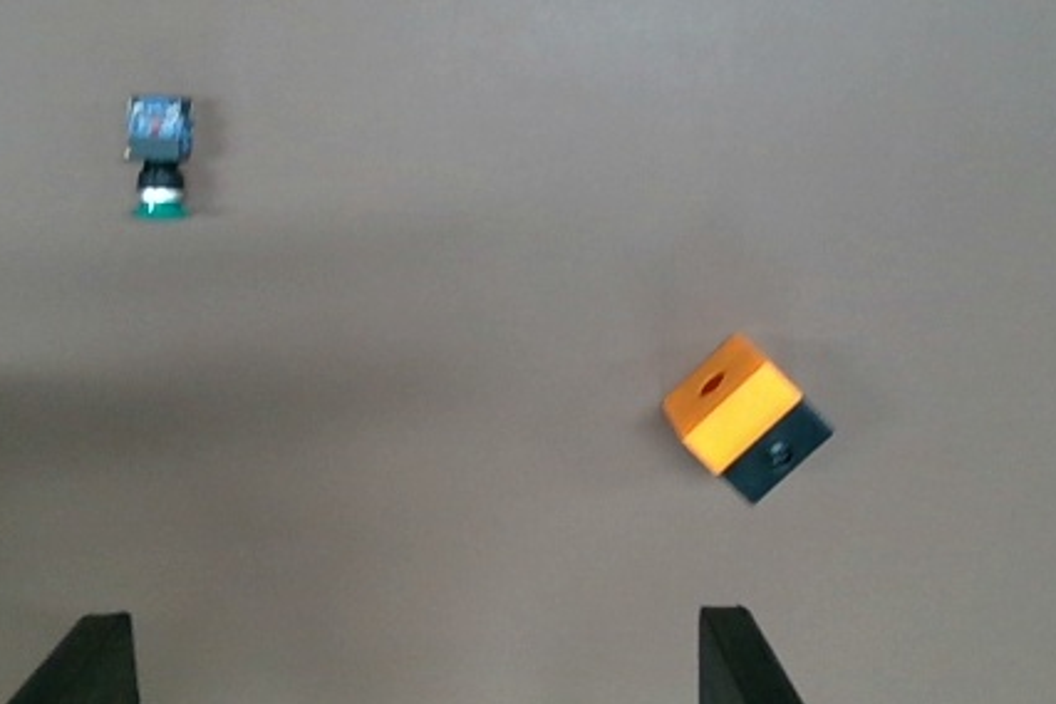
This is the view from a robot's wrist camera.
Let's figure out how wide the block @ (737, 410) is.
8.8 centimetres
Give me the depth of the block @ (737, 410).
59.6 centimetres
